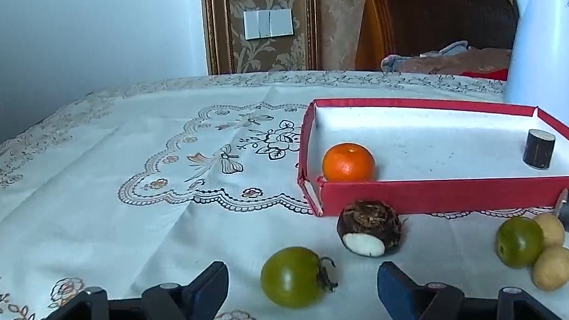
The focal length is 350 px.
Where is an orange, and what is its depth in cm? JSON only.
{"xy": [347, 162], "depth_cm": 27.3}
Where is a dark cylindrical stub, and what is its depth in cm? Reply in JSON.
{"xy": [539, 143], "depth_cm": 29.9}
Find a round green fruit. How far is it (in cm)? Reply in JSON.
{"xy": [519, 241], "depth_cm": 18.9}
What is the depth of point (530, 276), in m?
0.19
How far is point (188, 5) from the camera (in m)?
0.87
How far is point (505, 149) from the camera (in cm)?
35.3
